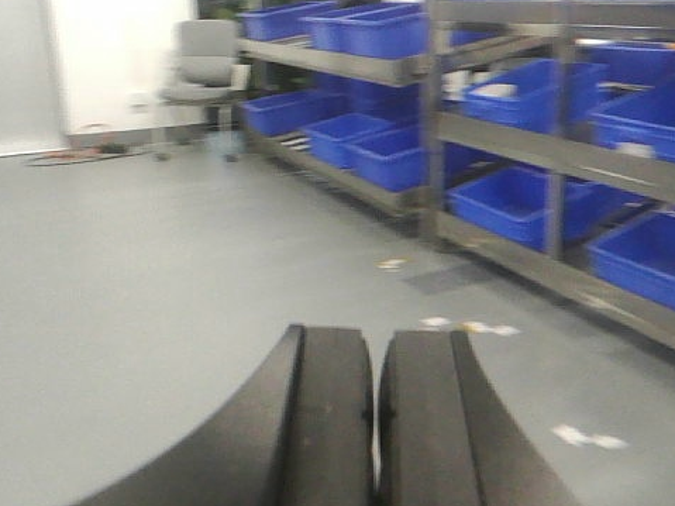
Q1. Estimate how far from the lens pixel <637, 447> is. In m, please.
A1. 1.61

Q2. Estimate how far from the lens pixel <102, 282> is. In m, please.
A2. 2.55

Q3. Estimate how far from the lens pixel <529, 174> is. In m, please.
A3. 2.66

Q4. Estimate how far from the lens pixel <102, 288> is. In m, please.
A4. 2.51

Q5. Estimate how far from the lens pixel <279, 254> is. In m, please.
A5. 2.75

Q6. Estimate how far from the lens pixel <237, 416> is. In m, please.
A6. 0.09

Q7. Roughly how far is pixel <237, 416> from pixel <279, 254> in the actual scene? In m, please.
A7. 2.67

Q8. Please tell me the depth of pixel <402, 316> as seen from the camera. In m, please.
A8. 2.24

